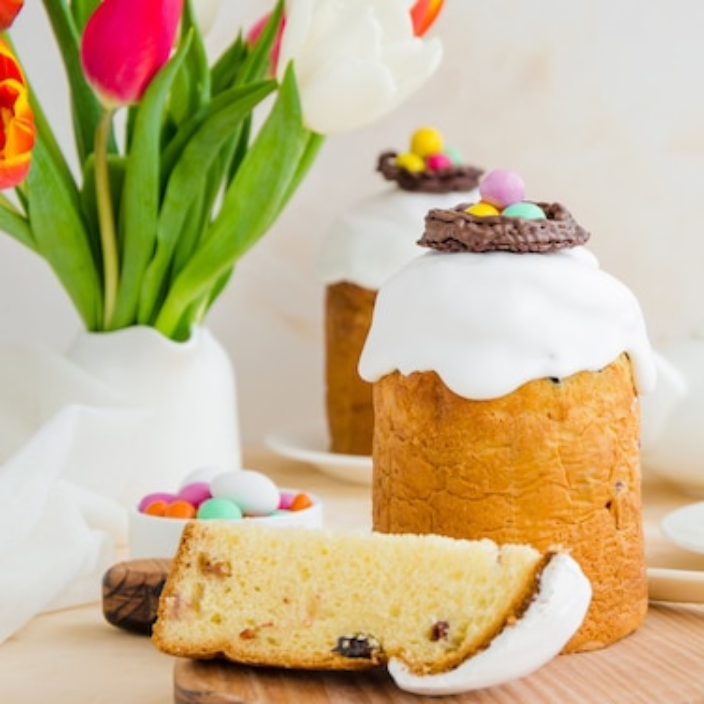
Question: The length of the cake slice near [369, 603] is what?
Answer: approx. 13.6 centimeters

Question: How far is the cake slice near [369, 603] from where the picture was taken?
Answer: approx. 86.5 centimeters

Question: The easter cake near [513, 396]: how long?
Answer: approx. 15.6 centimeters

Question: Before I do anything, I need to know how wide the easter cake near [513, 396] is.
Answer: approx. 9.7 centimeters

